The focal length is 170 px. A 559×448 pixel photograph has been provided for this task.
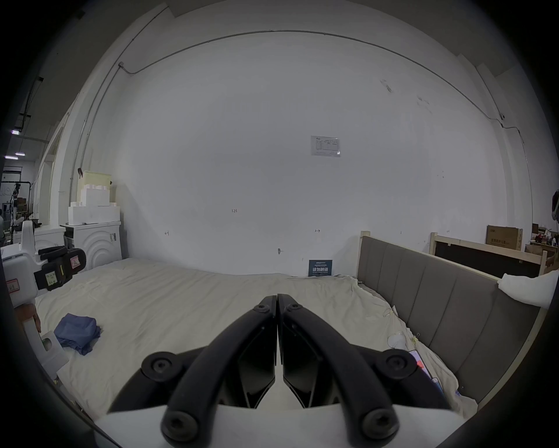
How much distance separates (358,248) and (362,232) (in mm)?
146

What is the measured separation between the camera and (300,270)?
3.880 feet

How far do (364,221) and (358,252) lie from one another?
237 millimetres

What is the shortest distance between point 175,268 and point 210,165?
0.843 meters

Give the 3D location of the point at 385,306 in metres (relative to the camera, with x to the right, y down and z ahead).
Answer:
(0.474, 0.365, 0.583)

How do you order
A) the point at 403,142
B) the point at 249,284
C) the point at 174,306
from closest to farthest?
the point at 174,306
the point at 249,284
the point at 403,142

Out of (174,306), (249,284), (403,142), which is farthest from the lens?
(403,142)

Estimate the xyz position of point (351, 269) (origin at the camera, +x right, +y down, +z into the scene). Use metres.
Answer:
(0.551, 0.341, 1.168)

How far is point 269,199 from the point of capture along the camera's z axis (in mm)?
1162

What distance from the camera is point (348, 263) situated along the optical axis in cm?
116.6

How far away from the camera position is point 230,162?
45.39 inches

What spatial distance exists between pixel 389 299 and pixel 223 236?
3.703ft

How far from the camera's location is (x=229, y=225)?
3.881 ft

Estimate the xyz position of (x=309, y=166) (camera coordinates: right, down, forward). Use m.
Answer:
(0.217, -0.419, 1.136)

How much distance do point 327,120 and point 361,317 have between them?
4.327 ft

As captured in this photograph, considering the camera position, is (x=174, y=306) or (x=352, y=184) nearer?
(x=174, y=306)

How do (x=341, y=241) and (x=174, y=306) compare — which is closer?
(x=174, y=306)

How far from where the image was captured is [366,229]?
114.5 cm

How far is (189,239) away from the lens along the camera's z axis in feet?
3.944

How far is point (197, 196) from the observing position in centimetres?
117.8

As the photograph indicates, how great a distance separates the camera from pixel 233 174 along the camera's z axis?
1158mm

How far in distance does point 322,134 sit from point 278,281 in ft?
3.644

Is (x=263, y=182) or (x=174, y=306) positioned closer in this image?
(x=174, y=306)
